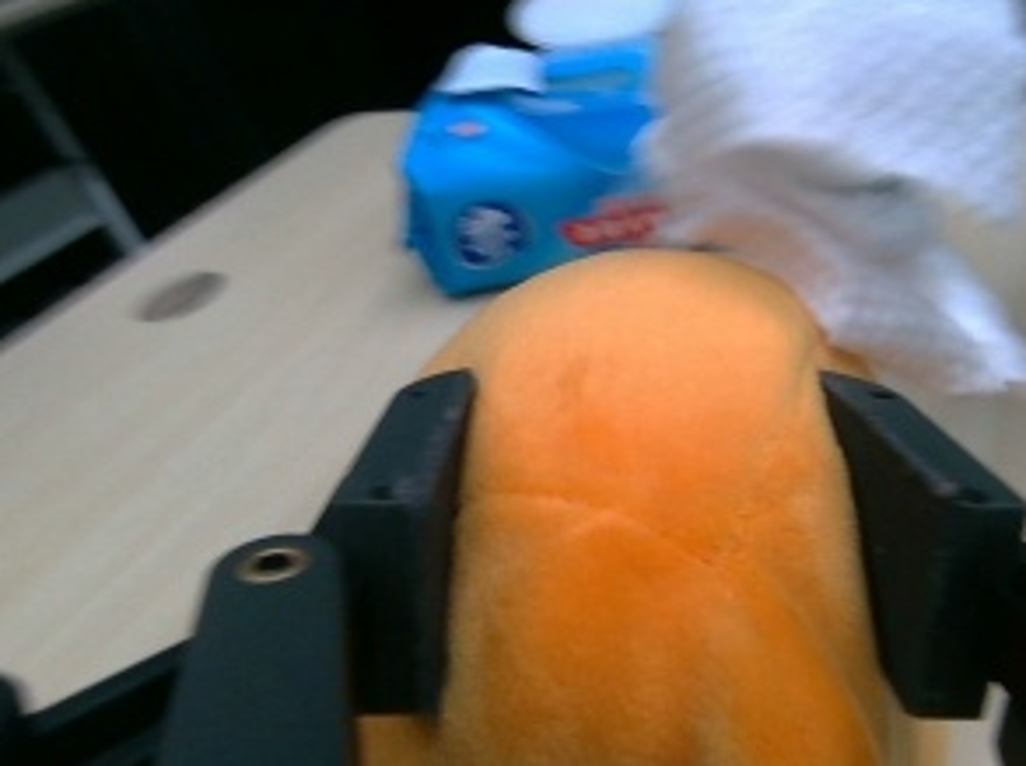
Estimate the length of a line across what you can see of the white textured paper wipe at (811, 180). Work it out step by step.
Physical size ~ 5.3 cm
Endpoints: (656, 180), (1020, 180)
Size in the image = 1020 - 656 = 364 px
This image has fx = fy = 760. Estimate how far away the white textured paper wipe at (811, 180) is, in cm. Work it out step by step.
Depth = focal length * physical size / size in the image = 760 * 5.3 / 364 = 11.1 cm
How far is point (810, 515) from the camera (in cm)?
8.4
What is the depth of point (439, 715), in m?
0.08
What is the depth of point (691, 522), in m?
0.08
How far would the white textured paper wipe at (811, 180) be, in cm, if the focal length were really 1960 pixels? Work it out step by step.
Depth = focal length * physical size / size in the image = 1960 * 5.3 / 364 = 28.5 cm
